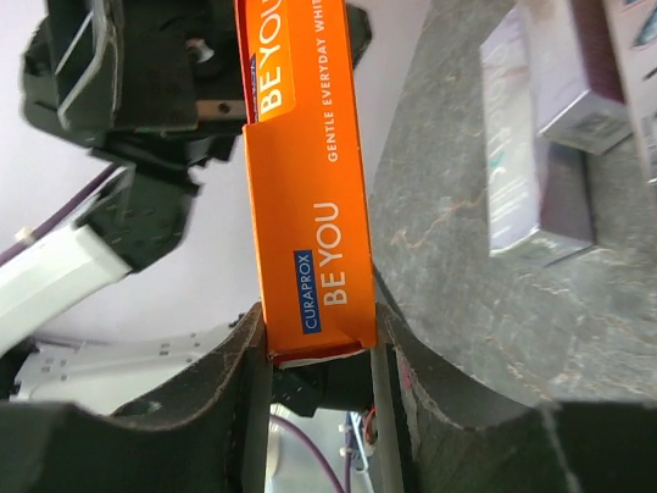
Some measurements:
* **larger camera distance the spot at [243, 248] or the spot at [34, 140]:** spot at [243, 248]
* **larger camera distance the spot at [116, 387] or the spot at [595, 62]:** spot at [116, 387]
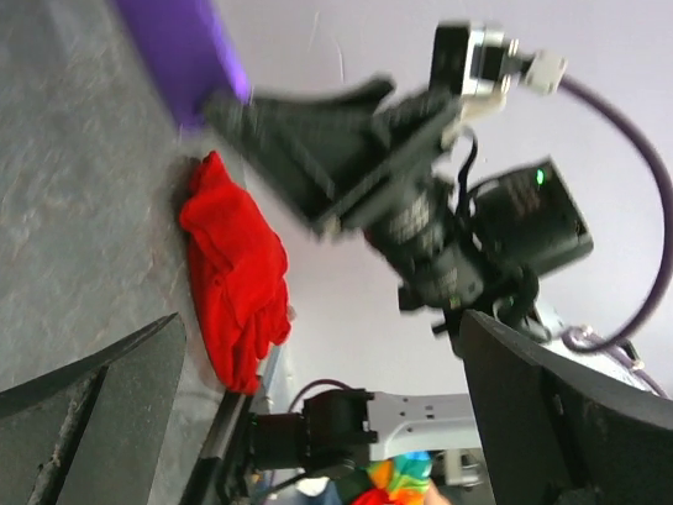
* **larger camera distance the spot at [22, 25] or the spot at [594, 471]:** spot at [22, 25]
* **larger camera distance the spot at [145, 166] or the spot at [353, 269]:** spot at [353, 269]
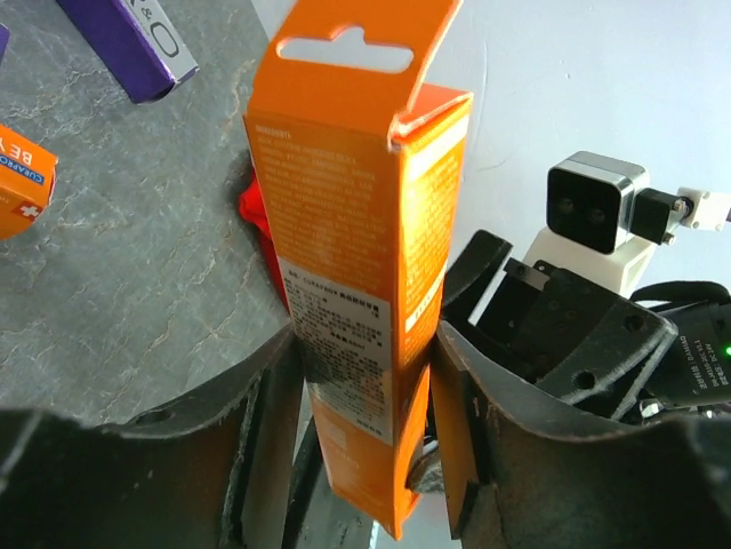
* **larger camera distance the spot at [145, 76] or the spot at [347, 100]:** spot at [145, 76]
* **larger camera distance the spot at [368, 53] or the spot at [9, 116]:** spot at [9, 116]
